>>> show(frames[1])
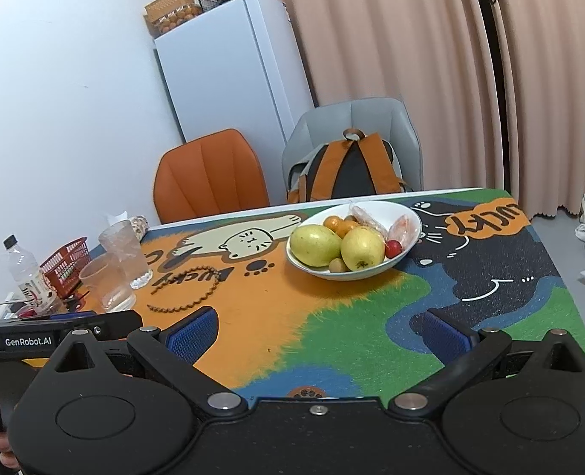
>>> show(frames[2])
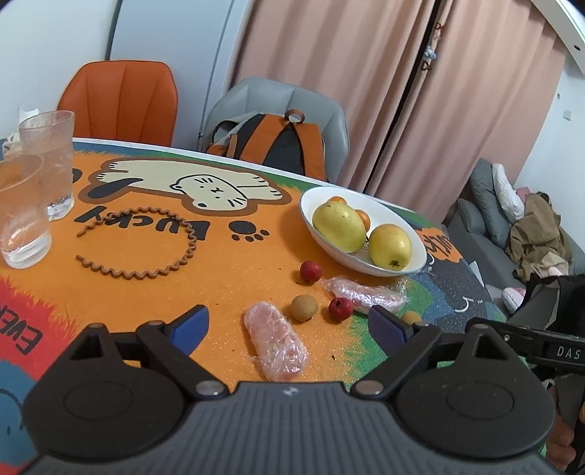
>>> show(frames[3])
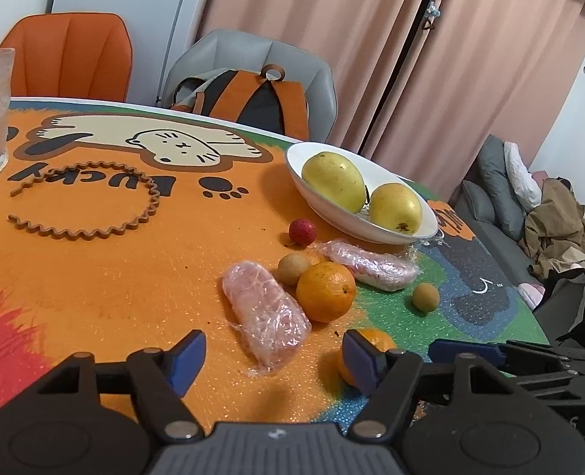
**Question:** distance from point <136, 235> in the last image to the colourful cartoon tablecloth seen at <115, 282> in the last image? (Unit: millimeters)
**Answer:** 55

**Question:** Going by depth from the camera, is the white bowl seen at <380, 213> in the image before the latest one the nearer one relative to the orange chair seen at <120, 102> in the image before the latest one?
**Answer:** yes

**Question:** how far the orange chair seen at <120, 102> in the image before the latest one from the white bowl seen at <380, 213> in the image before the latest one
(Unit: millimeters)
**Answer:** 989

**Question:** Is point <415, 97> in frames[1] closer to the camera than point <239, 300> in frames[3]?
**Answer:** no

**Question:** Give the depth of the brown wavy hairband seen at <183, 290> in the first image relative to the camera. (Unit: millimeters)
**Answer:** 541

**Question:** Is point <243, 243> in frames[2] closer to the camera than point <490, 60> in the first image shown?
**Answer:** yes

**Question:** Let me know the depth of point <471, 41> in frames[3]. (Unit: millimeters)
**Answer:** 1364

